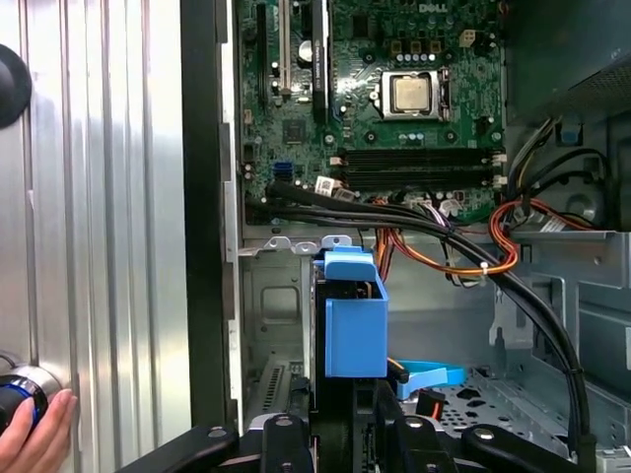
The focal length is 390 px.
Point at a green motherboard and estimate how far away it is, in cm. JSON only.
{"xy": [373, 96], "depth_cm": 36.2}
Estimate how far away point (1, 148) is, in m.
0.378
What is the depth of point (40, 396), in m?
0.362
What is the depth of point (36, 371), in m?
0.375
